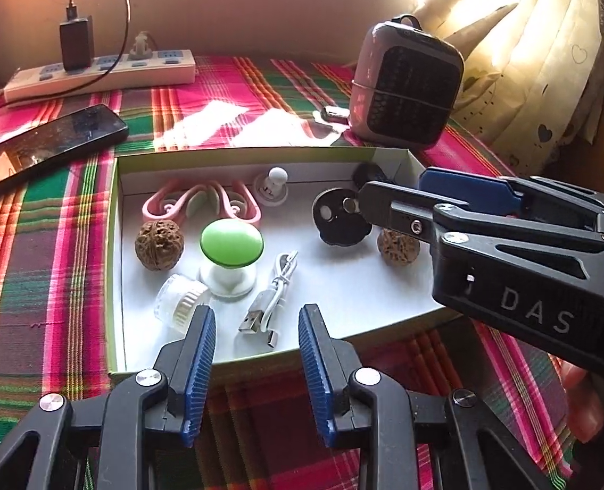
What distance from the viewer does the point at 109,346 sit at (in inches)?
4.25

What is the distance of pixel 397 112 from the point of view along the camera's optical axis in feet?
1.01

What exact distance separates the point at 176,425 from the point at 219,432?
82 millimetres

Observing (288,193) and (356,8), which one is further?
(356,8)

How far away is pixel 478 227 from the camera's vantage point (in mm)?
91

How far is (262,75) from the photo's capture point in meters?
0.41

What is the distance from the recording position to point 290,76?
17.20 inches

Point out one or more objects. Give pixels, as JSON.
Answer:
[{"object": "USB cable", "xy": [273, 298]}, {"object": "box", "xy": [113, 253]}]

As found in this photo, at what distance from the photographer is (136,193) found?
0.21 metres

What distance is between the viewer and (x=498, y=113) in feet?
2.10

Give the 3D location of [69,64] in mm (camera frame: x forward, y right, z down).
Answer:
(279, -276, -222)

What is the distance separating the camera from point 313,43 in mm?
505

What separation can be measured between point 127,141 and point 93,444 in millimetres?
260

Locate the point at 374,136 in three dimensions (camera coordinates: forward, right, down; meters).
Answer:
(0.329, 0.079, -0.113)

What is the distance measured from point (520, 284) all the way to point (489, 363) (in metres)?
0.17

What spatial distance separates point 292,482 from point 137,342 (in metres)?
0.10

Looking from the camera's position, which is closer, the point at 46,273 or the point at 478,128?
the point at 46,273

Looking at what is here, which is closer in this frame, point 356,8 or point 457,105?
point 356,8
